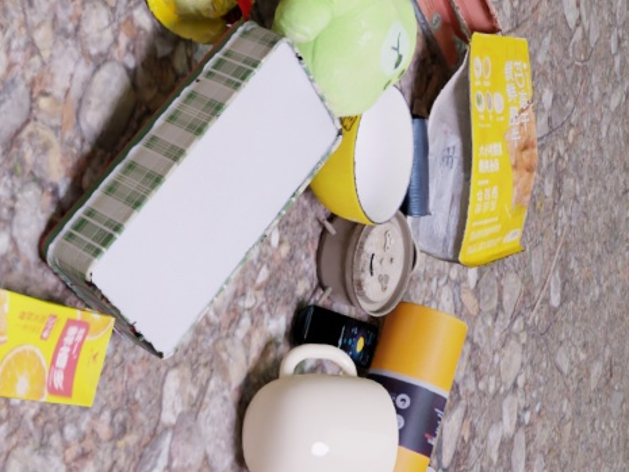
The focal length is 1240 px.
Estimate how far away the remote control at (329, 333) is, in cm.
108.3
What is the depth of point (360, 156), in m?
0.993
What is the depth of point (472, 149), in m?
1.196
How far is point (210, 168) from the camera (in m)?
0.774
